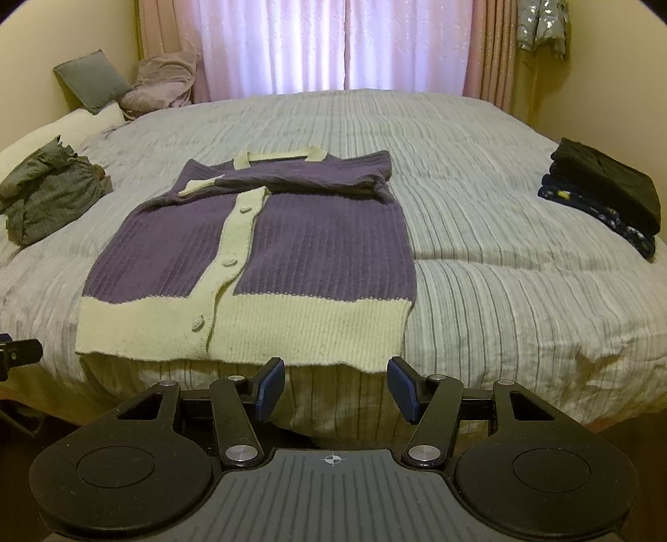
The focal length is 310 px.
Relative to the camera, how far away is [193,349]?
9.72 inches

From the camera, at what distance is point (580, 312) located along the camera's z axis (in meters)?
0.263

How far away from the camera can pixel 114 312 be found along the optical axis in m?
0.274

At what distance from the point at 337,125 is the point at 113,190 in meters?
0.639

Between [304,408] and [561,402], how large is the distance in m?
0.275

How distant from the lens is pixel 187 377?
0.824ft

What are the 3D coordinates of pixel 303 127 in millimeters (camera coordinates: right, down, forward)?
(-84, -460, 808)

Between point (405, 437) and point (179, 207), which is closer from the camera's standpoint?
point (405, 437)

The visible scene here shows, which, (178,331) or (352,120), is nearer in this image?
(178,331)

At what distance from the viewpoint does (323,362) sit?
23.3 cm

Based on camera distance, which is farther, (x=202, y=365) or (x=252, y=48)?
(x=252, y=48)

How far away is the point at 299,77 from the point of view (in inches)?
63.97

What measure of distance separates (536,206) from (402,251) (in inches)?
13.16

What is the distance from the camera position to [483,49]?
4.513 feet

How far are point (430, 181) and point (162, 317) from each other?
490 millimetres

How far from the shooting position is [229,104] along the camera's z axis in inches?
46.17

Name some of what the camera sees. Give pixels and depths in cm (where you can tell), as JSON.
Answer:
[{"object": "crumpled grey-green garment", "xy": [46, 196]}, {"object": "purple cardigan", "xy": [317, 234], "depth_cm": 36.0}]

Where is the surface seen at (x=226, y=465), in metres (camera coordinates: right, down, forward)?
(-0.022, 0.036, 0.053)
